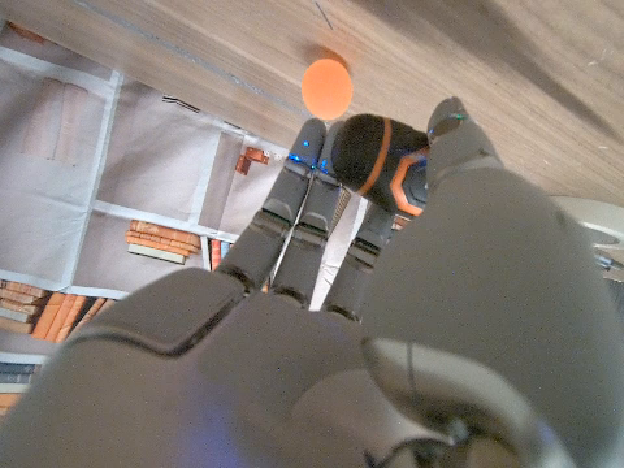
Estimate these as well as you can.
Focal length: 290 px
Measured across, the orange ball at <326, 82> comes to 4.0cm.
The 3D distance between the orange ball at <326, 82> and the tape roll at <616, 225> comes to 32.0cm.
The range from the camera to the orange ball at <326, 82> is 22.5cm.
